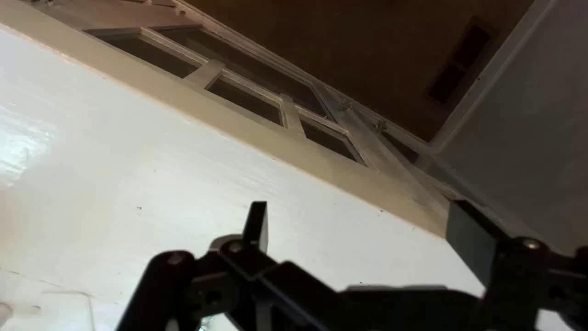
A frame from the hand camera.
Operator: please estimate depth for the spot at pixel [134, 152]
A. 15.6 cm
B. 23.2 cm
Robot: B.
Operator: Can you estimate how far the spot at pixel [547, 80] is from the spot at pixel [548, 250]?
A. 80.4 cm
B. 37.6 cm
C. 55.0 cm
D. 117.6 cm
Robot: D.
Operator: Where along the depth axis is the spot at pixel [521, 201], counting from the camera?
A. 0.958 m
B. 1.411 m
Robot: A.
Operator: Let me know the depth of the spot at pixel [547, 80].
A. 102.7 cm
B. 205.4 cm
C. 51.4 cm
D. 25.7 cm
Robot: A.
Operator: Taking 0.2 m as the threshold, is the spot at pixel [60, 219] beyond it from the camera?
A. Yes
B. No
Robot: A.
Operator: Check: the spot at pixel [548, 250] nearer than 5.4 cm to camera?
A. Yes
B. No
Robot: B.
